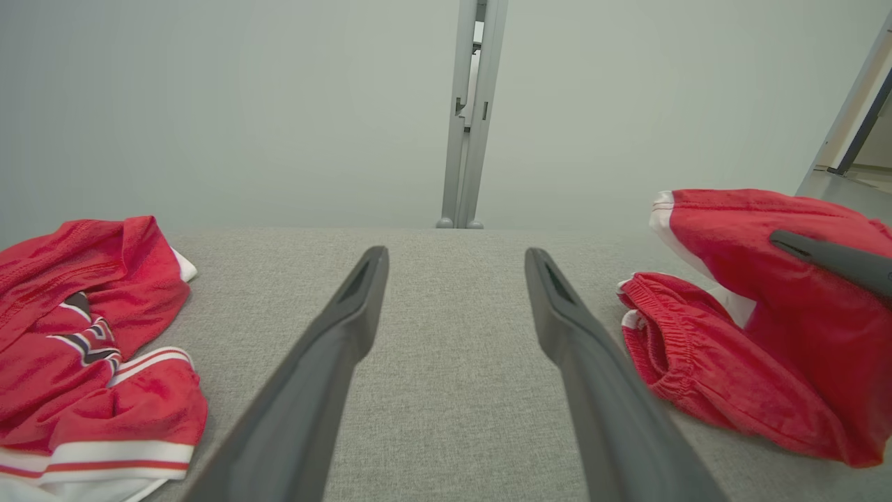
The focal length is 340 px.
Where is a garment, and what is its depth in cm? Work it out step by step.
Pixel: (731, 362)
Opposite edges: (737, 431), (795, 196)
Apparent size = √((795 - 737)² + (431 - 196)²) = 242 px
Actual size ≈ 16.7 cm
Distance from the camera = focal length · actual size / apparent size = 340 · 16.7 / 242 = 23.5 cm
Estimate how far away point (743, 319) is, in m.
0.25
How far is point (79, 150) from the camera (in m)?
0.60
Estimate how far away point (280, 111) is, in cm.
62.8
